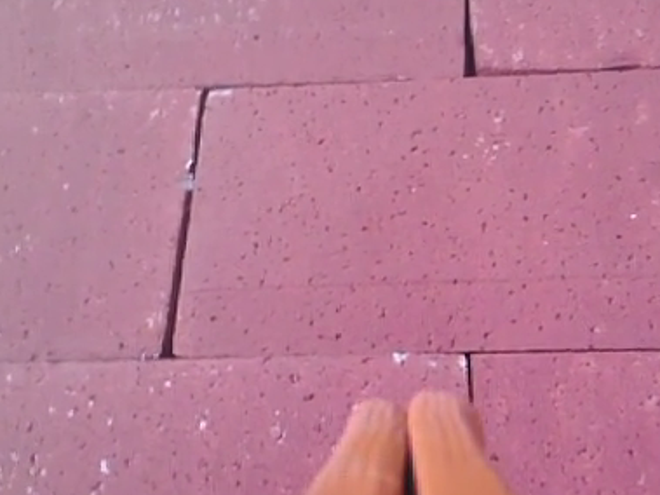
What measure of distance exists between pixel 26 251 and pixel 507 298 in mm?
194

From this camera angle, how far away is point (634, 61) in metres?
0.345

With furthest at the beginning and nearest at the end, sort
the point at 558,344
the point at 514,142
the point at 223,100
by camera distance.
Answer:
the point at 223,100
the point at 514,142
the point at 558,344

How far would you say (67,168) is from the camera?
37.6 centimetres

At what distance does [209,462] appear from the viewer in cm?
31.2

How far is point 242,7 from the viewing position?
0.394 metres

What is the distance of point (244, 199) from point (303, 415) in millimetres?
93

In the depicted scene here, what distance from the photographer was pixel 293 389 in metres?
0.316

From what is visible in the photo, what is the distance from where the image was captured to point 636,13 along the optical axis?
354mm

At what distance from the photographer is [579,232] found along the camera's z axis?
1.050 feet

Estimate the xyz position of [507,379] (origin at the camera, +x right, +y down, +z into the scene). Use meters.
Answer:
(0.063, 0.047, 0.303)

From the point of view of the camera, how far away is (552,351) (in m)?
0.305

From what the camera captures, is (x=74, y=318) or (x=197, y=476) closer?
(x=197, y=476)

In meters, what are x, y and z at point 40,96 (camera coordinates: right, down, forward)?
(-0.126, -0.066, 0.393)

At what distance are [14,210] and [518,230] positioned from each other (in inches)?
8.16

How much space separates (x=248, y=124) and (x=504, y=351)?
14.5 cm

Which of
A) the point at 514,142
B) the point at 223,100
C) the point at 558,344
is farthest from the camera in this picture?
the point at 223,100

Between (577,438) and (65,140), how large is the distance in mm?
244

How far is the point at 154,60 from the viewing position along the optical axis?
1.282 ft

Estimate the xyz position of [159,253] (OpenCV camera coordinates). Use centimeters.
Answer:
(-6.7, 0.2, 35.1)

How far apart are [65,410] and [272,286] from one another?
0.087 metres

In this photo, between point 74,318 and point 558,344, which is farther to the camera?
point 74,318

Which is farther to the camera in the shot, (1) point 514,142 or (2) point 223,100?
(2) point 223,100
